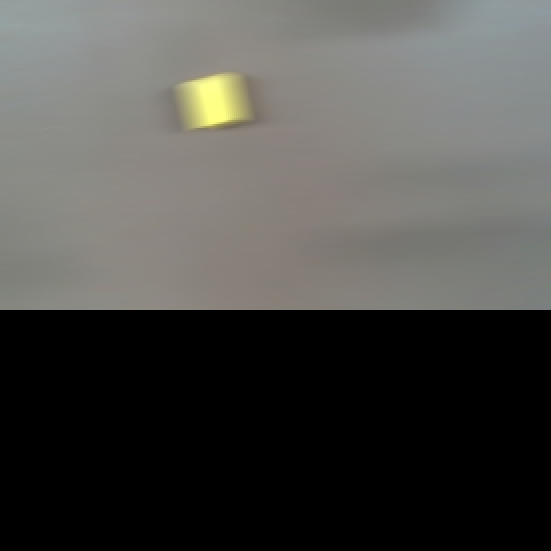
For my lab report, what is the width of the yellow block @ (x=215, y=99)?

0.052 m.

